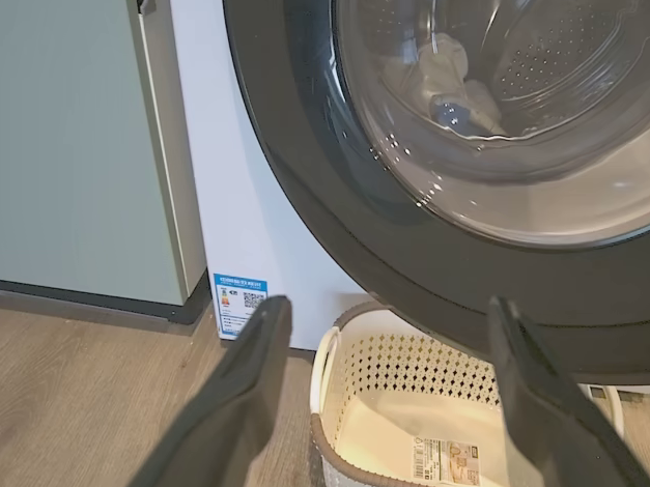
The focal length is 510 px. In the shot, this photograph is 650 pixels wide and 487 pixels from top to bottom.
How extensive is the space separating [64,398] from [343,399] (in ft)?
1.17

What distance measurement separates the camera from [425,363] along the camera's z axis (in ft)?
2.05

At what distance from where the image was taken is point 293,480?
573mm

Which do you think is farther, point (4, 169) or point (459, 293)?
point (4, 169)

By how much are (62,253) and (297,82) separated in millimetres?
399

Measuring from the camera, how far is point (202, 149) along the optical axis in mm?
529

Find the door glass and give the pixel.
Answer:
(452, 80)

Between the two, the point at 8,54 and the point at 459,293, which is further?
the point at 8,54

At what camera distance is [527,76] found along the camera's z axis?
0.42 metres

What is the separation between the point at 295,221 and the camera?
55.6 cm

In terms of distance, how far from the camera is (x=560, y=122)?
1.430 ft

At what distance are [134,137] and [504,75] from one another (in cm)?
36.5

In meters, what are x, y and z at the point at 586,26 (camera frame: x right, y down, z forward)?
(0.213, -0.179, 0.387)

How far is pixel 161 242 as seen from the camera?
24.33 inches

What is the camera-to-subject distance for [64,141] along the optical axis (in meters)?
0.55

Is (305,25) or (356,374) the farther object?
(356,374)

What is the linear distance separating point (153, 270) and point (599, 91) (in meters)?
0.53

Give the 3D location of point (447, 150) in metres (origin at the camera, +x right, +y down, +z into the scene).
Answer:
(0.118, -0.089, 0.477)
